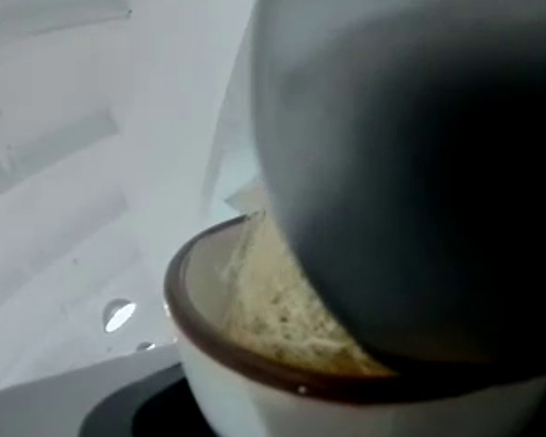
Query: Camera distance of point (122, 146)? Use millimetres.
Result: around 3476 mm
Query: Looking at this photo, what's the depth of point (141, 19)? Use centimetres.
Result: around 216.6 cm
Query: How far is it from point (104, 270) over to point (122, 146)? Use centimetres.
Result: around 205.0 cm
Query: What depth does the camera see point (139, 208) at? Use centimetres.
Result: around 410.0 cm
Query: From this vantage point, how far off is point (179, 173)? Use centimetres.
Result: around 303.0 cm
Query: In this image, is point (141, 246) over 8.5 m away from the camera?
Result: no
